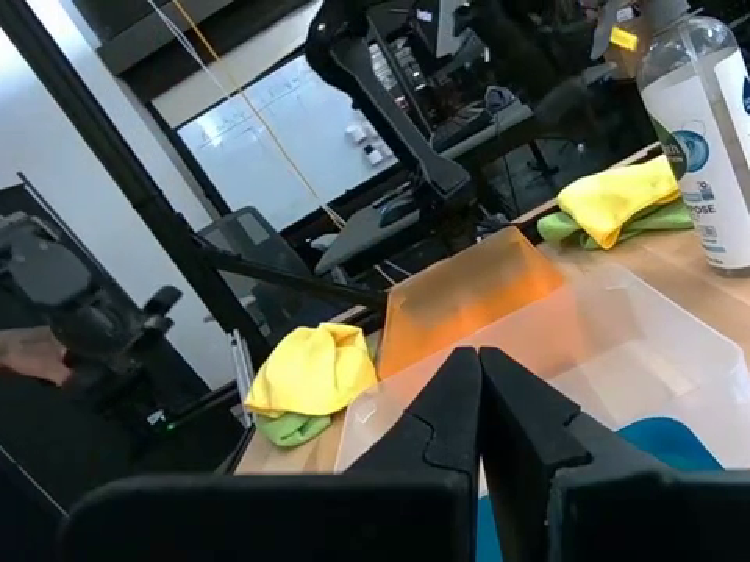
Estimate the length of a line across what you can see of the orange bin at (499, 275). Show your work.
Actual size: about 20.5 cm
Opposite edges: (383, 336), (541, 254)
Size in pixels = sqrt((541 - 383)^2 + (336 - 254)^2) = 178 px
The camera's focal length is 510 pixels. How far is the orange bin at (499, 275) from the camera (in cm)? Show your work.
Depth = focal length * actual size / size in pixels = 510 * 20.5 / 178 = 58.7 cm
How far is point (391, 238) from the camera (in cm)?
116.1
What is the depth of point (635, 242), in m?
0.59
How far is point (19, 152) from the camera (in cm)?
274.4
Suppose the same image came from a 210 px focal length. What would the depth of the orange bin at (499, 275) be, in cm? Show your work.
Depth = focal length * actual size / size in pixels = 210 * 20.5 / 178 = 24.2 cm
